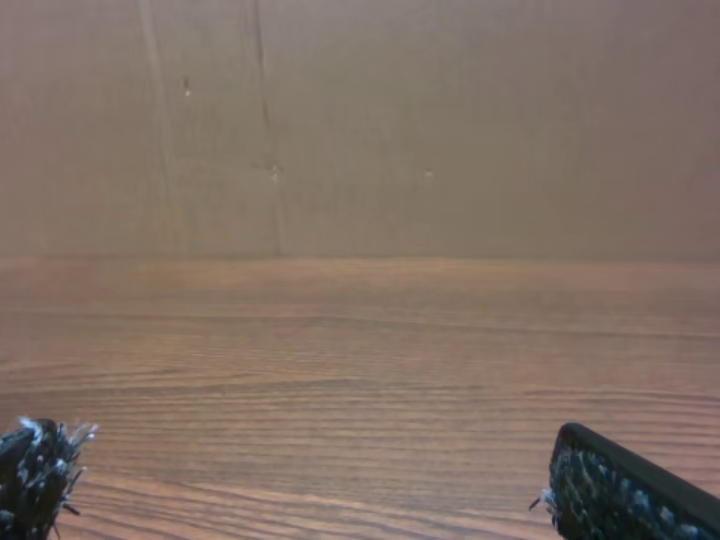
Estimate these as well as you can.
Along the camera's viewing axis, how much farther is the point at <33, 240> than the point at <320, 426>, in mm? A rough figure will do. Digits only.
329
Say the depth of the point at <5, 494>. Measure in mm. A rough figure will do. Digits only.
68
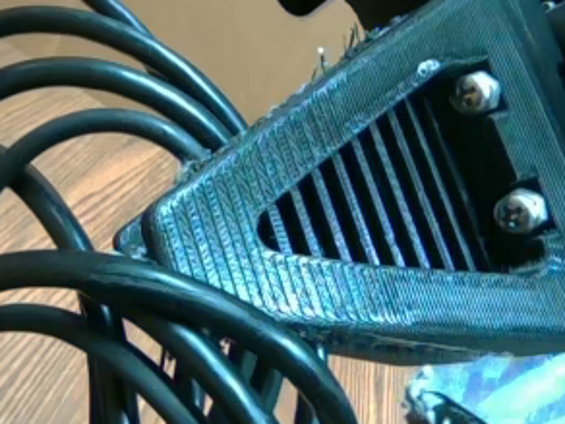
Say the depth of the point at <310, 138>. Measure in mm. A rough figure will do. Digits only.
95
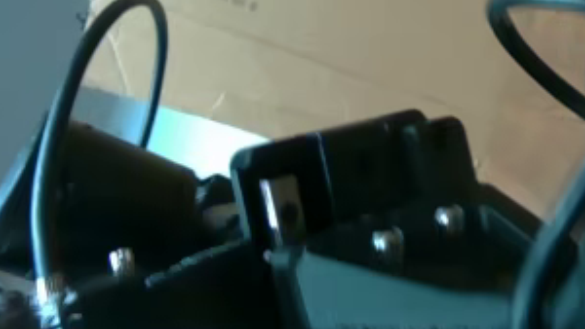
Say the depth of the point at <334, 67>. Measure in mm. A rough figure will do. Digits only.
1024
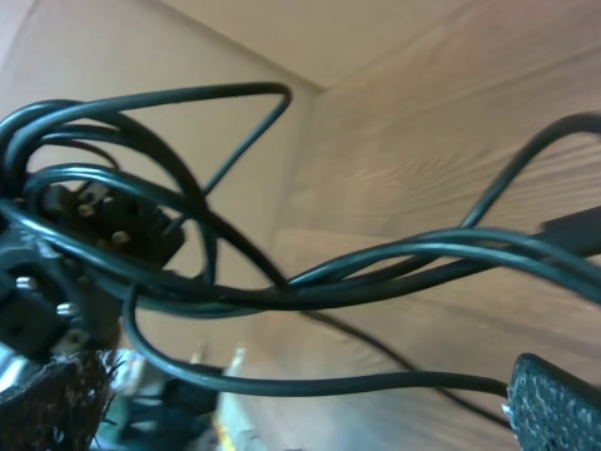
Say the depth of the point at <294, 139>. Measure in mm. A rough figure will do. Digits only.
1092
